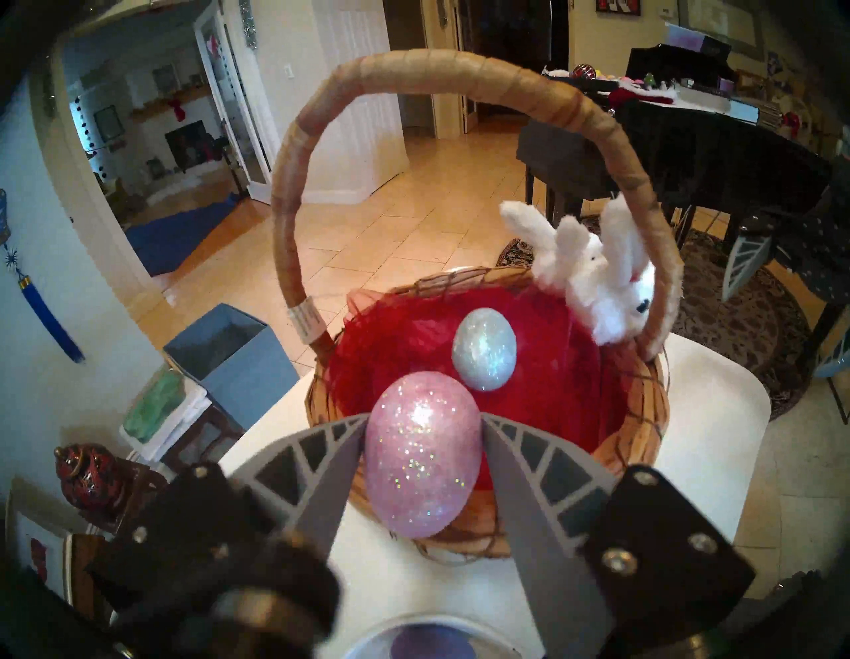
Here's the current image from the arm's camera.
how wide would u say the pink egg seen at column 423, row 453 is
4.3 cm
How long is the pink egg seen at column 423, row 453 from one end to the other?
6.1 cm
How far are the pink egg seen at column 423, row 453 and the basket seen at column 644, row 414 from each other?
14.3 cm
